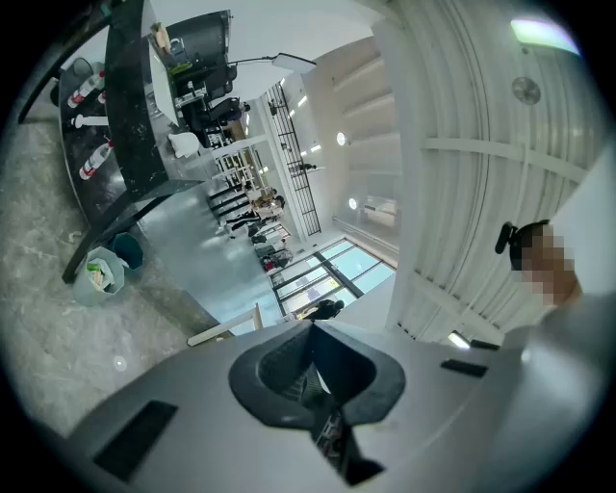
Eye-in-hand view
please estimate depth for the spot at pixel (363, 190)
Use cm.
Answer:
around 624 cm
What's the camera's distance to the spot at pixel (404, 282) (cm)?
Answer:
around 227 cm
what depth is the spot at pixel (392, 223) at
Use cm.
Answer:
around 549 cm
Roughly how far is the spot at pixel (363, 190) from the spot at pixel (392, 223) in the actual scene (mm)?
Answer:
around 2073 mm
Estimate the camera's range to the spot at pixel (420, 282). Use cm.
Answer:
around 216 cm
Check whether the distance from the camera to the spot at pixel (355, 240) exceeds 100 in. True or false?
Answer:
true
